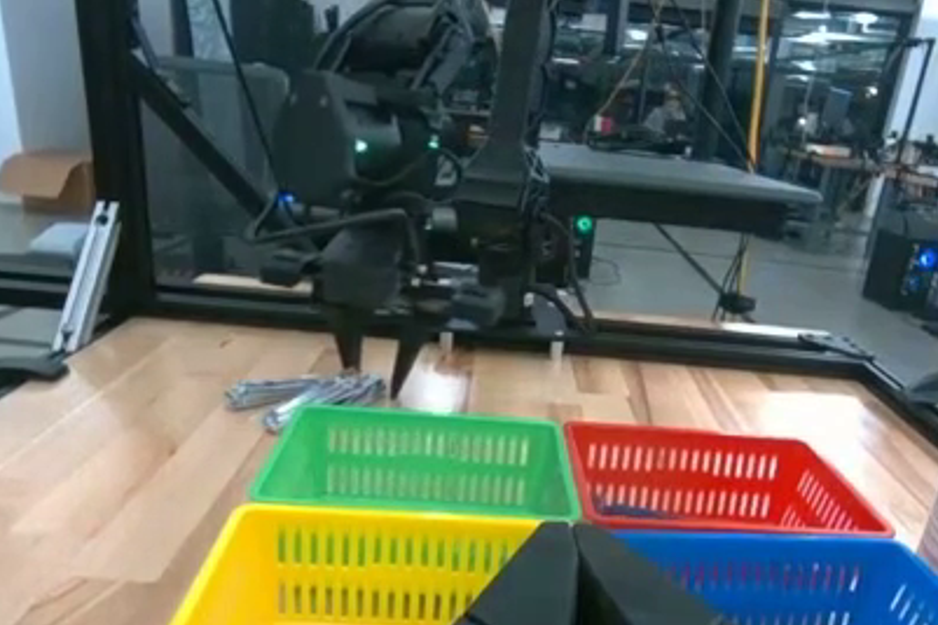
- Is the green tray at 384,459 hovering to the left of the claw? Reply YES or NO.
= YES
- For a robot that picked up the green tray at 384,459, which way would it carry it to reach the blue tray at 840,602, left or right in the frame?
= right
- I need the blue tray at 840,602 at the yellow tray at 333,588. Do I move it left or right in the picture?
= left
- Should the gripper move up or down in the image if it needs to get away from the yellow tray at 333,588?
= up
